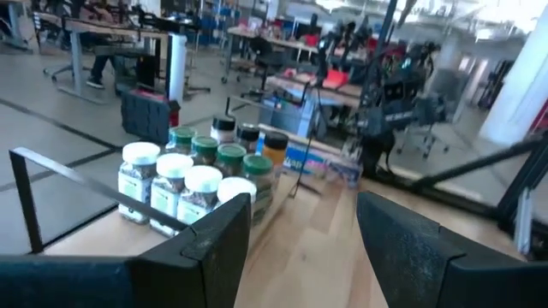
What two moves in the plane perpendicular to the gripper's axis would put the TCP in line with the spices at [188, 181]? Left: 112 mm, then down: 83 mm.
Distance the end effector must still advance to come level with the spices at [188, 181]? Around 198 mm.
